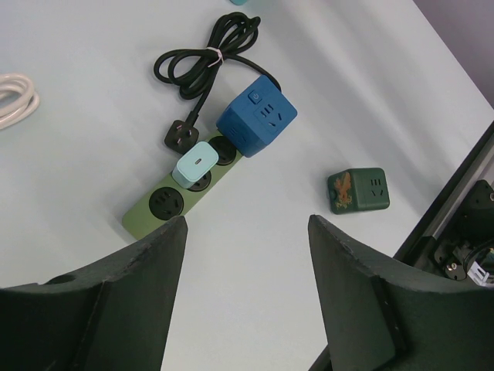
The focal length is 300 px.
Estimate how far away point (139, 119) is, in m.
0.366
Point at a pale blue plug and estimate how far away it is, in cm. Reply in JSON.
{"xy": [197, 161], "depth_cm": 30.6}
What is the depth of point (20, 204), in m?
0.308
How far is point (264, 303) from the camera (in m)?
0.375
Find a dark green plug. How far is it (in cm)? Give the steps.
Location: (357, 189)
Endpoints: (329, 193), (386, 186)
Size in pixels = sqrt((386 - 329)^2 + (193 - 186)^2) = 57 px
Physical size ≈ 7.5 cm
Distance = focal length * physical size / size in pixels = 300 * 7.5 / 57 = 39.5 cm
